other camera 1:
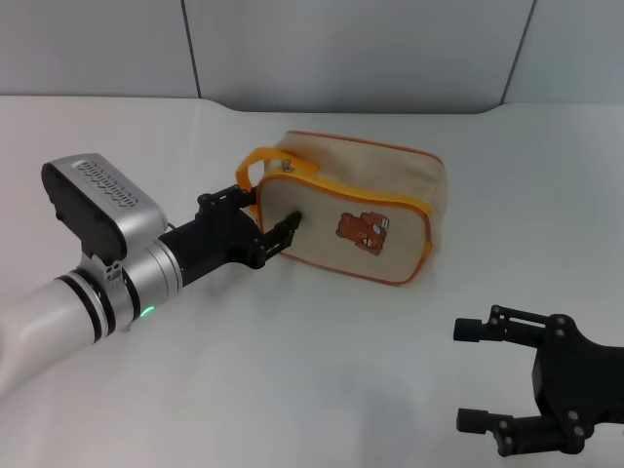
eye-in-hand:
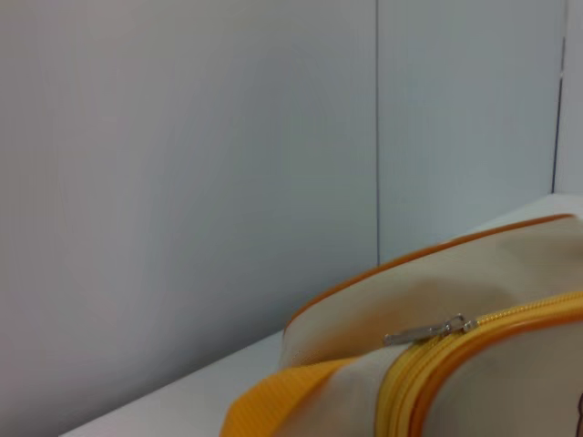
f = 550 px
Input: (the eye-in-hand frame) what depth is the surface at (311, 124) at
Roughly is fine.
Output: 44 cm
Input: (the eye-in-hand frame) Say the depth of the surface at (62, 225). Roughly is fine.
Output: 33 cm
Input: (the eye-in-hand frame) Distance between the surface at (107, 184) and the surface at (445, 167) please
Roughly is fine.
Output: 36 cm
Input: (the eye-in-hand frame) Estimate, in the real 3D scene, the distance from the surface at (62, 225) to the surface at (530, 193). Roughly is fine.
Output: 56 cm
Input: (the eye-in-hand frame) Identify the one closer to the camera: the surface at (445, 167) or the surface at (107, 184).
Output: The surface at (107, 184)
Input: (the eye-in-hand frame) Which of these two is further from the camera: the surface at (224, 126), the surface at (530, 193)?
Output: The surface at (530, 193)
